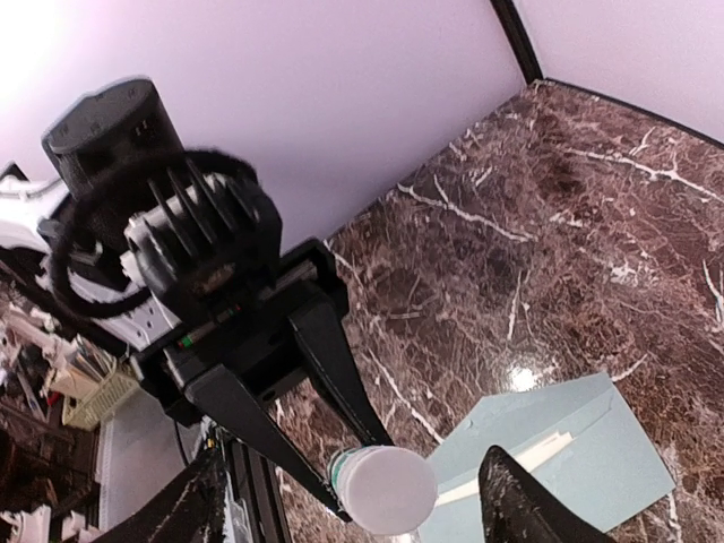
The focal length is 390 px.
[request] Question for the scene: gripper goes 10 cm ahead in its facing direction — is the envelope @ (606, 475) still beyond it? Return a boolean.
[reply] false
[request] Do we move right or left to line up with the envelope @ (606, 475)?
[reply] right
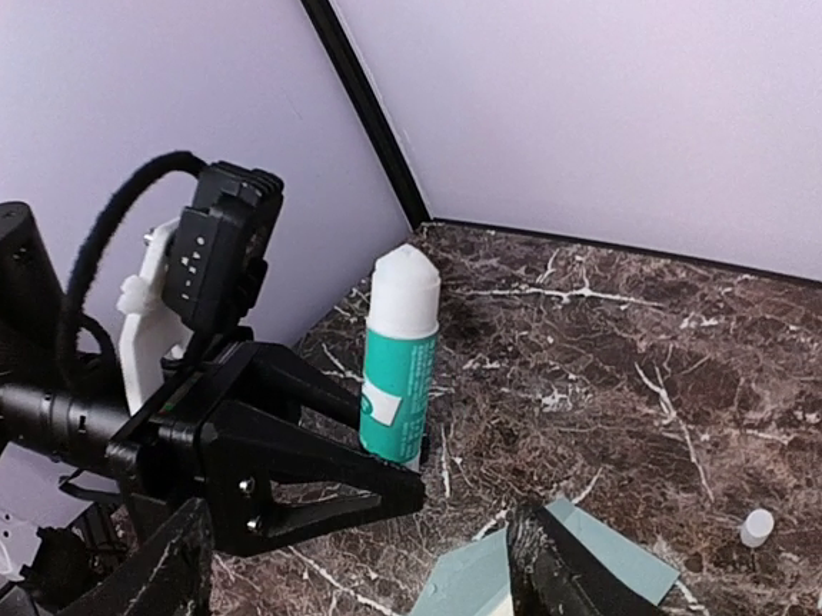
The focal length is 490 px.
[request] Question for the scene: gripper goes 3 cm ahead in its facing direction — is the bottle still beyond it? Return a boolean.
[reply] true
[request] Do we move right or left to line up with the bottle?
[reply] right
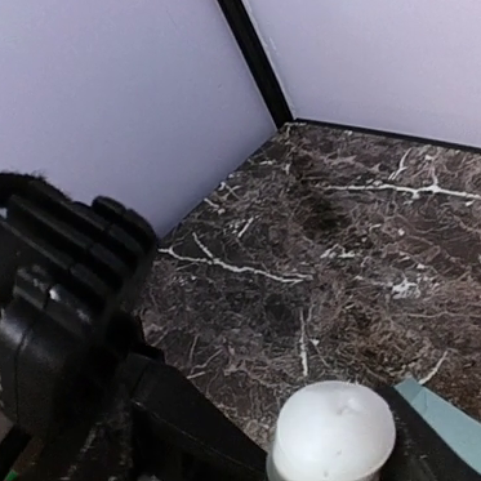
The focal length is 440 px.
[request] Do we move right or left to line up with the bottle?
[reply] right
